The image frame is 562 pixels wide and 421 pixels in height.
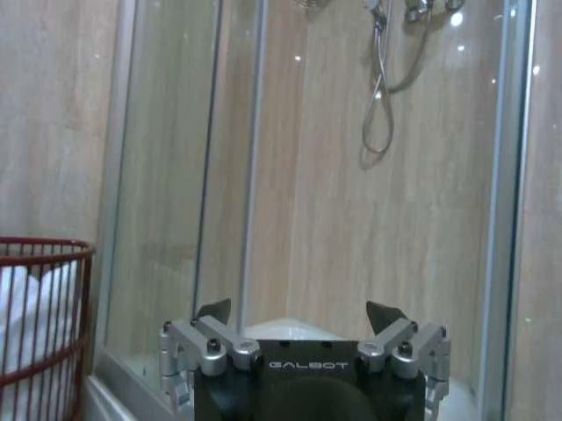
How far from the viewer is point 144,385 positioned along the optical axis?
58.3cm

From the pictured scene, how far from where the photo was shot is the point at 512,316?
57.0 centimetres

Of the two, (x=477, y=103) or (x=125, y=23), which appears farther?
(x=477, y=103)

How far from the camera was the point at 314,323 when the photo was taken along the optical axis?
1201mm

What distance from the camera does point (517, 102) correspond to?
0.575 m

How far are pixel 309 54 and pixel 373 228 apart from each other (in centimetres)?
67.9

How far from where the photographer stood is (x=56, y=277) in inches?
19.14

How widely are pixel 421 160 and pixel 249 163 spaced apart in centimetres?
78.8

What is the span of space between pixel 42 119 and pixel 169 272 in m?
0.371

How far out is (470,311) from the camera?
92.8cm

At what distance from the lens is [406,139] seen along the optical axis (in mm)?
1089

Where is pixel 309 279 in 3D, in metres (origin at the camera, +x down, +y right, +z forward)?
(0.200, 0.087, 1.230)

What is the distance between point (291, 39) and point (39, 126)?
950 mm

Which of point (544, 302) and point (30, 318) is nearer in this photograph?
point (30, 318)

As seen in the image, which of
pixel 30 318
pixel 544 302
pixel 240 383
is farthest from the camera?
pixel 544 302

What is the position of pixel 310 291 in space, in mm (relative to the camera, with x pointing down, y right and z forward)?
(237, 90, 1223)

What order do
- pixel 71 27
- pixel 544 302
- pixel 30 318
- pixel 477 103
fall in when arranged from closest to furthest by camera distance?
pixel 30 318 → pixel 71 27 → pixel 544 302 → pixel 477 103

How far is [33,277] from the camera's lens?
45.4 centimetres

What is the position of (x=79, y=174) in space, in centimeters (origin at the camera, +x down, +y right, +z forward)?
(-7.3, -48.5, 66.0)

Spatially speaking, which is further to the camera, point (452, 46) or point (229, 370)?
point (452, 46)

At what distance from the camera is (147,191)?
2.076 feet

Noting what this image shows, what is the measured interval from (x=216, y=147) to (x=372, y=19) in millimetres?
985

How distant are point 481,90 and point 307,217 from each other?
0.705 metres
